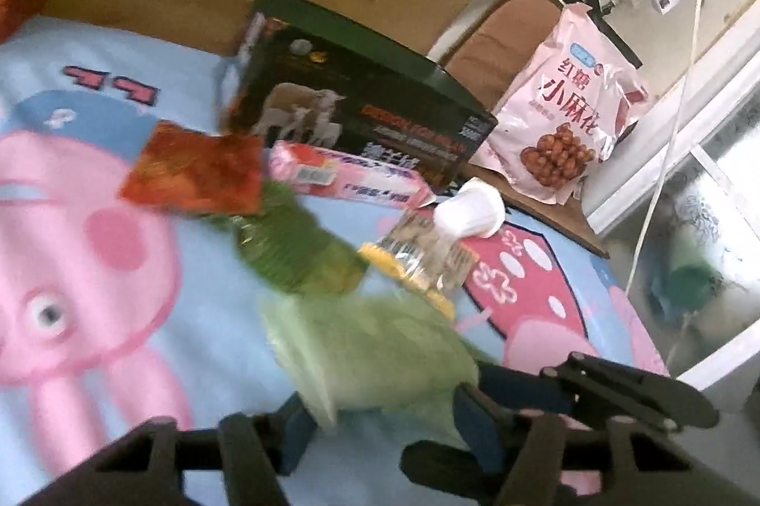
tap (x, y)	Not in the image
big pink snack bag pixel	<568, 123>
